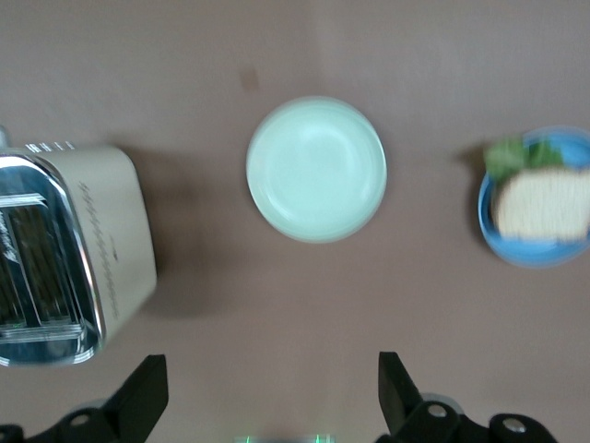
Operator: Depth reading at the surface at <84, 253>? A rough figure will do.
Robot: 389 mm
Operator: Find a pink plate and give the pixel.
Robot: no pink plate visible
Operator: Find the distance between the mint-green plate and the camera. A rough figure will do.
Robot: 531 mm
Operator: From the surface at <457, 163>, how far is the surface at <307, 325>? A rough figure will do.
Robot: 353 mm
